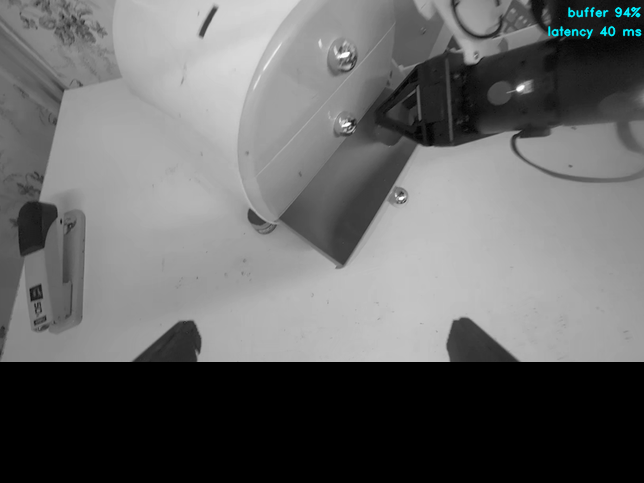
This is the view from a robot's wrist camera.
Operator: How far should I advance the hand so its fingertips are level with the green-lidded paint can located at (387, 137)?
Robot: Still 214 millimeters.
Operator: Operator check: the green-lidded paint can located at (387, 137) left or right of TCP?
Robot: For the green-lidded paint can located at (387, 137), it's right.
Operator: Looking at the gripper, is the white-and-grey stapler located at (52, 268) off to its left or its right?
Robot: Left, judging by the image.
